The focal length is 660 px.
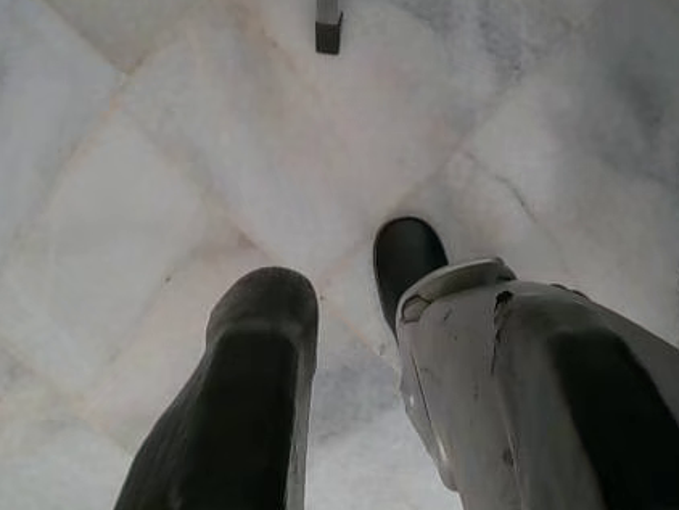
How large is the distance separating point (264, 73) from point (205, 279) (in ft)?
0.691

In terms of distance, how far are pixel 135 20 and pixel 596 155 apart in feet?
1.522

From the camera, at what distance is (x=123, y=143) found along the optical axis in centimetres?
64.4

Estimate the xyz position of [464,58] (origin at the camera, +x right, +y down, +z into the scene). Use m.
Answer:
(0.120, -0.187, 0.619)

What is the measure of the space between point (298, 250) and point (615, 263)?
1.015 ft

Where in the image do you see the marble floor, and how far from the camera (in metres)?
(148, 143), 0.642 metres

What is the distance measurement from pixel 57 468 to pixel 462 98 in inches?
21.99

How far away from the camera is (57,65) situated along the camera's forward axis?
0.639 metres

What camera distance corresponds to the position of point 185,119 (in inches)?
25.11

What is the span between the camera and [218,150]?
639mm

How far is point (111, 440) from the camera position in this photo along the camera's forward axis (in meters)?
0.678

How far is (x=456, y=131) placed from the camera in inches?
24.63

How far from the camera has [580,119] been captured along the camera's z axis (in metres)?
0.620

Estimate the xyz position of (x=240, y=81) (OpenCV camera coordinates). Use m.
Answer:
(-0.095, -0.168, 0.631)

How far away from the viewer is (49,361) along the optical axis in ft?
2.208
